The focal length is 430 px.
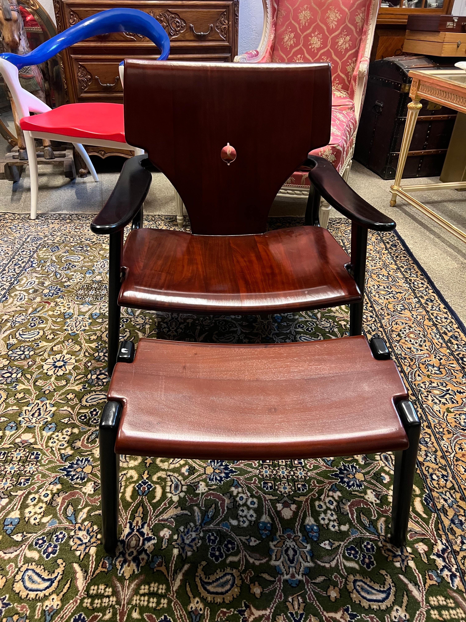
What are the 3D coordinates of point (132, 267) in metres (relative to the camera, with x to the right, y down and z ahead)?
(-0.30, -0.13, 1.31)

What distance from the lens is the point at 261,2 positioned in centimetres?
333

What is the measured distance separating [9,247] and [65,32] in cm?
127

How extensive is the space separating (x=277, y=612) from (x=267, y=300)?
75cm

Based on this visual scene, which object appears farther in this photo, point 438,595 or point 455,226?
point 455,226

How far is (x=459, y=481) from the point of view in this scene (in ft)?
4.08

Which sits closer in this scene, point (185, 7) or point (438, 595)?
point (438, 595)

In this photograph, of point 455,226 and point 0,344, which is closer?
point 0,344

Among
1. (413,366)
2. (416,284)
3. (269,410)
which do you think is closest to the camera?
(269,410)

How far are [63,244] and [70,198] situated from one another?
70cm

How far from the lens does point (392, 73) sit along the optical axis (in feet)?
9.84

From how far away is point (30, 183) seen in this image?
9.54 ft

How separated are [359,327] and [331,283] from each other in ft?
0.70

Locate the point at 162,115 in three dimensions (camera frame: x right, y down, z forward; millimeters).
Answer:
(-229, -633, 1395)

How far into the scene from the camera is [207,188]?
1.52 m

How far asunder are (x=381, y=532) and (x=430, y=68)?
2971mm

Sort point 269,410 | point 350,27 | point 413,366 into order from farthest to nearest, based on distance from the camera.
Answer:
point 350,27
point 413,366
point 269,410

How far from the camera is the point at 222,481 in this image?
124cm

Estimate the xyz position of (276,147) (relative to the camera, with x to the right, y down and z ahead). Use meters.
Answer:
(0.15, -0.56, 1.48)

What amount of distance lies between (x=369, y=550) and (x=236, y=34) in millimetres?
3071

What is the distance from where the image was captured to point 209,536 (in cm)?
111

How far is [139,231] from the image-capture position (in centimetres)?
150

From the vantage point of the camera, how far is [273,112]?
1.44 metres
